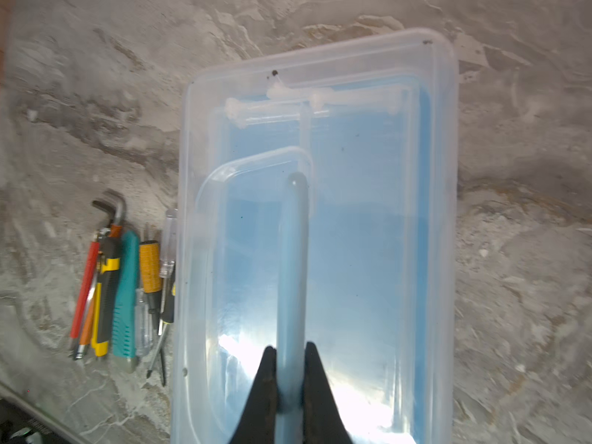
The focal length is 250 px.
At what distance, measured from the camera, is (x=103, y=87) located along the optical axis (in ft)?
1.085

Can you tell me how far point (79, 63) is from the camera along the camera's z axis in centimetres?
34.5

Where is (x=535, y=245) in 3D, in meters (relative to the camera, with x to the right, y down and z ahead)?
(0.185, 0.017, 0.204)

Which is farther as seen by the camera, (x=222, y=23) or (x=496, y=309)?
(x=222, y=23)

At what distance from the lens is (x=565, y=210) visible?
20.0 cm

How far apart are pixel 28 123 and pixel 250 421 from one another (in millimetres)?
560

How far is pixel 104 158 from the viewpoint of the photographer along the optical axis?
327mm

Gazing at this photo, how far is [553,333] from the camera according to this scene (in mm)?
200

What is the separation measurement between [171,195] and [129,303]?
13.4 centimetres

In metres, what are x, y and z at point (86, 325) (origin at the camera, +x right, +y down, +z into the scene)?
(-0.276, 0.127, 0.312)

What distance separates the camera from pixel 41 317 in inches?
13.83

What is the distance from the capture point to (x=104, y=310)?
289 mm

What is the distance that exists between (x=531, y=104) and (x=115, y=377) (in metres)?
0.513

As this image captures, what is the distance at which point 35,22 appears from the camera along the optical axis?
37.7 cm

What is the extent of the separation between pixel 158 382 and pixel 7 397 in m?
0.303

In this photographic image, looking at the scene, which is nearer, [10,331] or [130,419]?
[130,419]

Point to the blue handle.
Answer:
(293, 250)

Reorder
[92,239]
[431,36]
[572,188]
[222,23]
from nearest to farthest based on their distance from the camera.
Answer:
[572,188] → [431,36] → [222,23] → [92,239]
